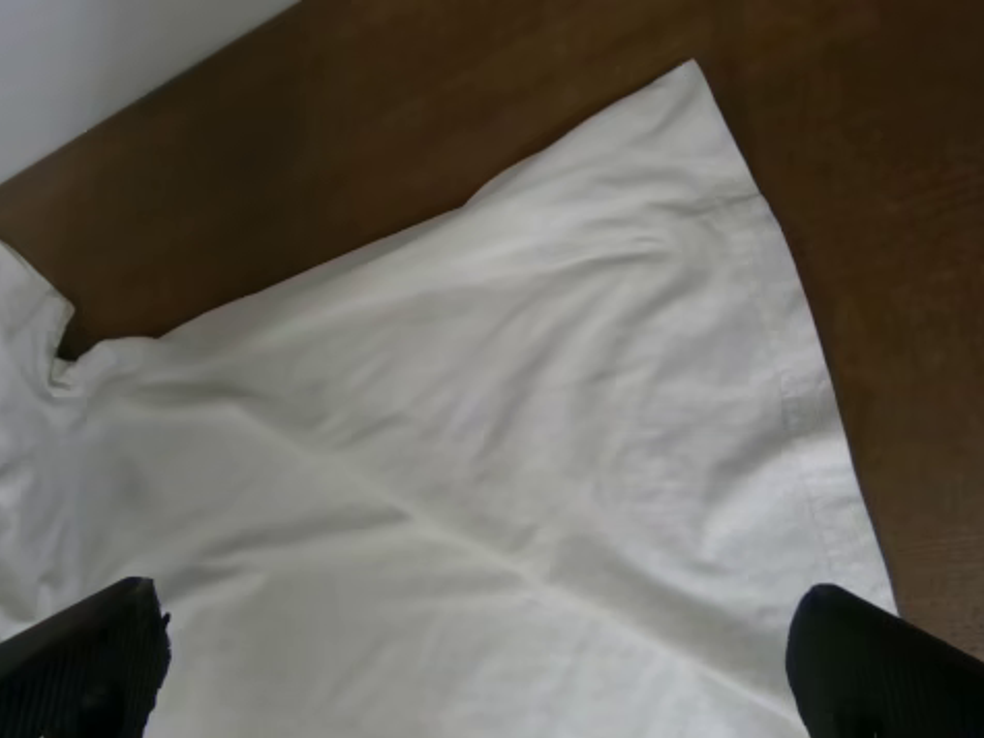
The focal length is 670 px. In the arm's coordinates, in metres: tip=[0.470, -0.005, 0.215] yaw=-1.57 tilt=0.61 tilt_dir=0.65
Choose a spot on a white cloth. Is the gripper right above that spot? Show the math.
White cloth: pixel (468, 478)
Spot straight below the gripper: (675, 468)
Offset right in the picture: about -0.100 m
Offset up in the picture: about -0.009 m
Picture right, in the arm's axes = (cos(yaw), sin(yaw)) = (cos(-1.57), sin(-1.57)) = (0.001, -1.000)
Picture up, in the arm's axes = (-sin(yaw), cos(yaw)) = (1.000, 0.001)
Move = offset right * picture right + offset up * picture up = -0.100 * (0.001, -1.000) + (-0.009) * (1.000, 0.001) = (-0.009, 0.100) m
Goal = tip + move = (0.470, -0.005) + (-0.009, 0.100) = (0.461, 0.095) m
Distance to move = sqrt((-0.009)^2 + 0.100^2) = 0.100 m
Lined up (within 0.02 m)? 0.100 >= 0.02, so no
